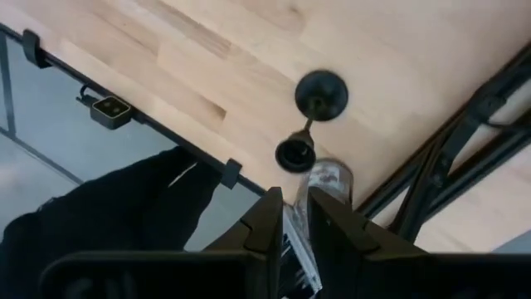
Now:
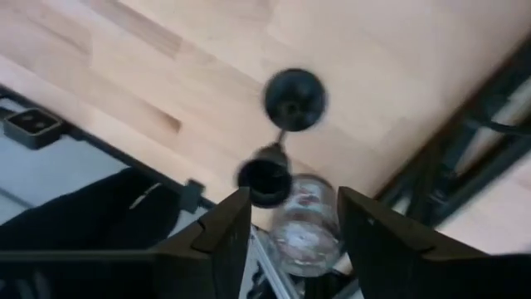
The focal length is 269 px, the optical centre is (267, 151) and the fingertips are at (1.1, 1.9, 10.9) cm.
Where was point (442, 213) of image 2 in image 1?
[440, 196]
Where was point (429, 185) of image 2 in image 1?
[430, 172]
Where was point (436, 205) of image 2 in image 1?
[434, 188]
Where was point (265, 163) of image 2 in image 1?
[296, 142]
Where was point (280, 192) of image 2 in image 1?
[308, 163]
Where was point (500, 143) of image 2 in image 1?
[497, 139]
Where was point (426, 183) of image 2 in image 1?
[427, 169]
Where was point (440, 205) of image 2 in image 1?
[439, 189]
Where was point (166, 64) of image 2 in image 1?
[218, 64]
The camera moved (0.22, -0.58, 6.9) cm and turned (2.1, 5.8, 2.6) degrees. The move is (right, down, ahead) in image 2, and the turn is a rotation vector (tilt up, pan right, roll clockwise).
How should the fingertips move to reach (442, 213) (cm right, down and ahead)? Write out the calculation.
Same point in image 1: (440, 196)
Lens distortion: small
Corrected for the turn = (440, 196) rotated by (-2.1, -5.8, -2.6) degrees = (407, 196)
Disparity in x = 407 - 442 = -35 px
Pixels from centre = 407 - 267 = 140 px
Depth = (focal length * move right - pixels from centre * move ahead) / disparity = (269 * 0.22 - 140 * 6.9) / (-35) = (59.18 - 966) / (-35) = -906.82 / (-35) = 25.9 cm
Right of the camera ≈ 17.1 cm
Down from the camera ≈ 6.0 cm
Offset = (right, down, depth) - fingertips = (17.1, 6.0, 25.9) - (1.1, 1.9, 10.9) = (16.0, 4.1, 15.0) cm
Between the fingers? no
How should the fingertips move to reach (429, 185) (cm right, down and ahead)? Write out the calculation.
Same point in image 1: (430, 172)
Lens distortion: small
Corrected for the turn = (430, 172) rotated by (-2.1, -5.8, -2.6) degrees = (396, 174)
Disparity in x = 396 - 429 = -33 px
Pixels from centre = 396 - 267 = 129 px
Depth = (focal length * move right - pixels from centre * move ahead) / disparity = (269 * 0.22 - 129 * 6.9) / (-33) = (59.18 - 890.1) / (-33) = -830.92 / (-33) = 25.2 cm
Right of the camera = (x - centre x) * depth / focal length = (429 - 267) * 25.2 / 269 = 15.2 cm
Down from the camera = (y - centre y) * depth / focal length = (185 - 151) * 25.2 / 269 = 3.2 cm
Offset = (right, down, depth) - fingertips = (15.2, 3.2, 25.2) - (1.1, 1.9, 10.9) = (14.1, 1.3, 14.3) cm
Between the fingers? no
